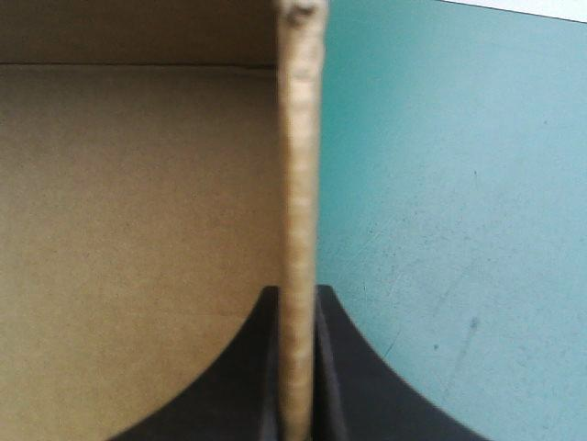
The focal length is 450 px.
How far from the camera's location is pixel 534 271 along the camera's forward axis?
1.297 feet

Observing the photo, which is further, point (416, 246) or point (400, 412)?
point (416, 246)

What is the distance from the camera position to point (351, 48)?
1.795 ft

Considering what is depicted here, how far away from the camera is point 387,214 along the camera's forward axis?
0.45m

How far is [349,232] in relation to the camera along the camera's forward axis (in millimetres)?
446

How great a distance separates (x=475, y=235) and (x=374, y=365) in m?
0.37

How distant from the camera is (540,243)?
40.5 centimetres

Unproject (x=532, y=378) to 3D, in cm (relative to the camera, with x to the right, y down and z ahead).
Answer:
(18.9, 14.1, 36.1)

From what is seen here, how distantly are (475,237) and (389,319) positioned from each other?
11.0cm

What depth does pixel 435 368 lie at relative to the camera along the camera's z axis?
379 mm

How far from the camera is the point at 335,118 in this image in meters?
0.51

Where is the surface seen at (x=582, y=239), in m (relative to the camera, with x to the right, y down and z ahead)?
(0.253, 0.035, 0.399)

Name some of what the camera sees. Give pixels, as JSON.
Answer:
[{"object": "box", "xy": [299, 184]}]

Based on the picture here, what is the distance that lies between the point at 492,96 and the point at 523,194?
117mm

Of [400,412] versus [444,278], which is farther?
[444,278]

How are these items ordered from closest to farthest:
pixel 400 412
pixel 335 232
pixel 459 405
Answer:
pixel 400 412
pixel 459 405
pixel 335 232

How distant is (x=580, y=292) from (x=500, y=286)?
6.1 cm

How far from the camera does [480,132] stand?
46.4cm
